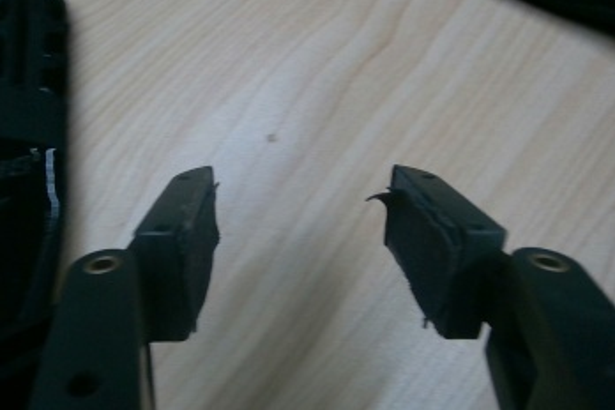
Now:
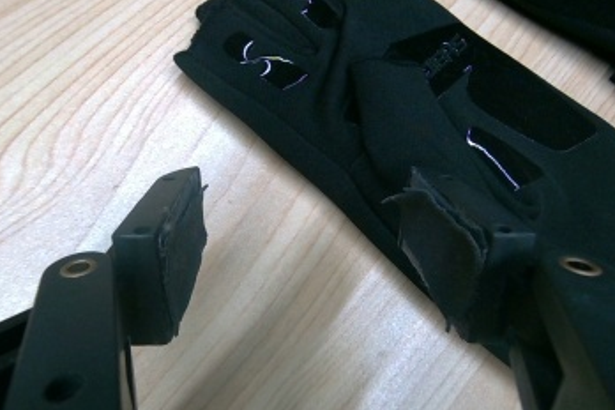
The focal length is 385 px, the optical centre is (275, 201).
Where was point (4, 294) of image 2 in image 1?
hidden
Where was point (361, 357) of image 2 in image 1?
[371, 362]
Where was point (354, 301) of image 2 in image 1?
[362, 305]
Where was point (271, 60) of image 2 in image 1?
moved
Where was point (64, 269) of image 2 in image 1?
on the gripper
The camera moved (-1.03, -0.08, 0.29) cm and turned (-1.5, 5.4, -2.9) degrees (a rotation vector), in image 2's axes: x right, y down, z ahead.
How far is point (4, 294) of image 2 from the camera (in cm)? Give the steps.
Same point in image 1: hidden, so can't triangulate
Depth by eye ≈ 10.8 cm
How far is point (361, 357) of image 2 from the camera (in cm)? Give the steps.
Same point in image 1: (371, 362)
Lens distortion: small
With the camera's turn undone = (371, 362) rotated by (1.5, -5.4, 2.9) degrees = (325, 351)
Shift in x = 325 − 361 = -36 px
Pixels from centre = 325 − 275 = 50 px
Depth = (focal length × move right − pixels from centre × move ahead) ÷ shift = (385 × (-1.03) − 50 × 0.29) ÷ (-36) = (-396.55 − 14.5) ÷ (-36) = -411.05 ÷ (-36) = 11.4 cm
